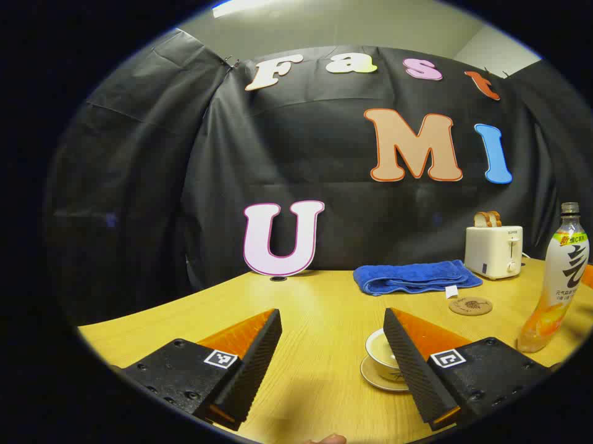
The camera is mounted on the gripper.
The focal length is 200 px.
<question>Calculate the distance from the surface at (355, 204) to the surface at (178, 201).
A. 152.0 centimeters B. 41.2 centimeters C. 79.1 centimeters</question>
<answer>C</answer>
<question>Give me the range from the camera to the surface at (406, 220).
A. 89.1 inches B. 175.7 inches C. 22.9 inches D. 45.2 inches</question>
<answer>C</answer>
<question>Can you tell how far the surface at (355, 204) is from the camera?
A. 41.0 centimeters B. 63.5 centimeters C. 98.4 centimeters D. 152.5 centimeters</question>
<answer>B</answer>
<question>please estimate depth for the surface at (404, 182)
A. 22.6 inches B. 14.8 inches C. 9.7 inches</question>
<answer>A</answer>
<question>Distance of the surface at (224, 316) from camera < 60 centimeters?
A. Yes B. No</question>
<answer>A</answer>
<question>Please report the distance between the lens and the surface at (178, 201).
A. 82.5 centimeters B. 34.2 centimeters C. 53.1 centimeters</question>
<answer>A</answer>
